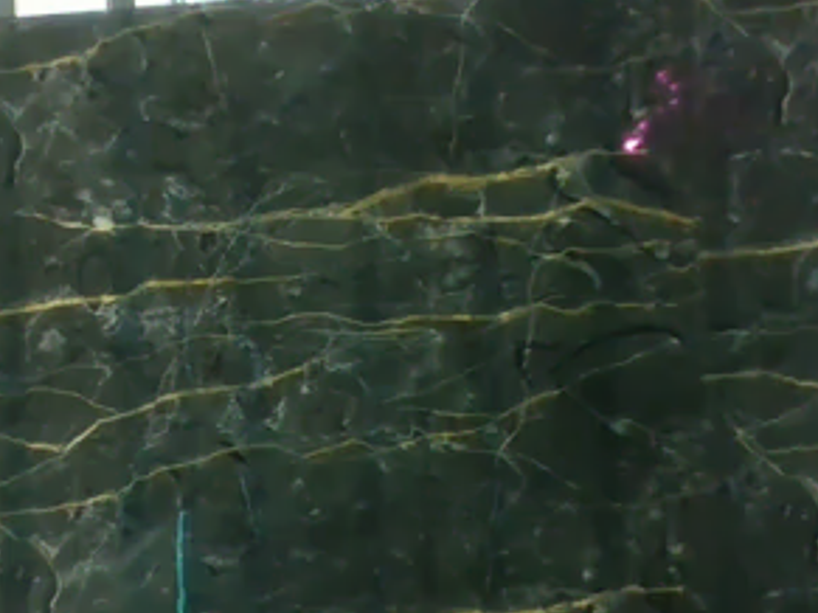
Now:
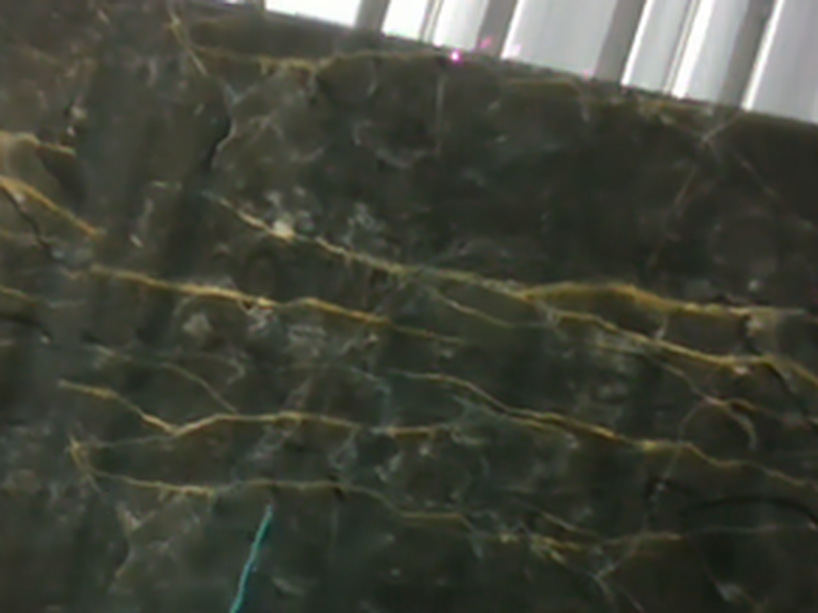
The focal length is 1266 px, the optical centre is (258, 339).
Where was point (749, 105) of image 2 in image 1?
out of view
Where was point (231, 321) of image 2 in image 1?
[83, 327]
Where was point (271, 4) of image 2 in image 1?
[20, 10]
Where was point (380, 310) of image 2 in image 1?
[220, 271]
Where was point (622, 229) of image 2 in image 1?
[418, 123]
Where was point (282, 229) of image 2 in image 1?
[102, 223]
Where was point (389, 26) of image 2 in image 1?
out of view
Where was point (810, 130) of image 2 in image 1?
out of view
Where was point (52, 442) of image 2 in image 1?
out of view
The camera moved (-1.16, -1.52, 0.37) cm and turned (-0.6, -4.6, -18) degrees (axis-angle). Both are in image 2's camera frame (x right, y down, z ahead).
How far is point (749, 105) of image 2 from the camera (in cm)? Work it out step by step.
Same point in image 1: out of view, so can't triangulate
Depth by eye ≈ 41.6 cm
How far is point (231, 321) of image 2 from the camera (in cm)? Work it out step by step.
Same point in image 1: (83, 327)
Lens distortion: small
Without the rotation = (83, 327) rotated by (0.6, 4.6, 18) degrees = (198, 277)
Disparity in y = 277 - 321 = -44 px
Pixels from centre = 277 - 339 = -62 px
Depth = (focal length × move down - pixels from centre × move ahead) / disparity = (1266 × (-1.52) - (-62) × 0.37) / (-44) = (-1924.32 - (-22.94)) / (-44) = -1901.38 / (-44) = 43.2 cm
